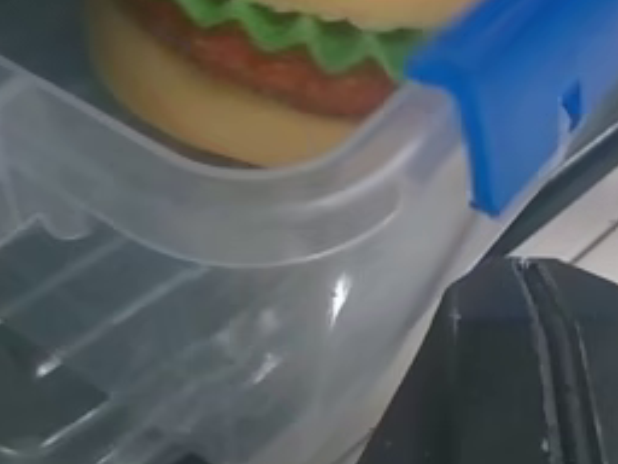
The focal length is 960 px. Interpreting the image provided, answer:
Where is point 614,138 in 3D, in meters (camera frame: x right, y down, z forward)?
(0.073, -0.022, 0.219)

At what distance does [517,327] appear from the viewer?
0.077 m

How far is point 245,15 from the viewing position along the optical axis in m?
0.170

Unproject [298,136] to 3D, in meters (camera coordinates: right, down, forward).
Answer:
(-0.002, -0.018, 0.188)

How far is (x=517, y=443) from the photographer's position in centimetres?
6.5

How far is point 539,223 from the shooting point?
19.7 centimetres

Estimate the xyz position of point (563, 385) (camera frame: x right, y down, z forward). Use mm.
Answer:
(19, 12, 69)

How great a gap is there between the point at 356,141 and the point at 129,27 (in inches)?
3.84

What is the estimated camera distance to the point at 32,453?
159 mm

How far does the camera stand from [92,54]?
0.681ft

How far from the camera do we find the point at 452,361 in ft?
0.242

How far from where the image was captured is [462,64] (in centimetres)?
10.5

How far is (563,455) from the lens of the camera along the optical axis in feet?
0.209
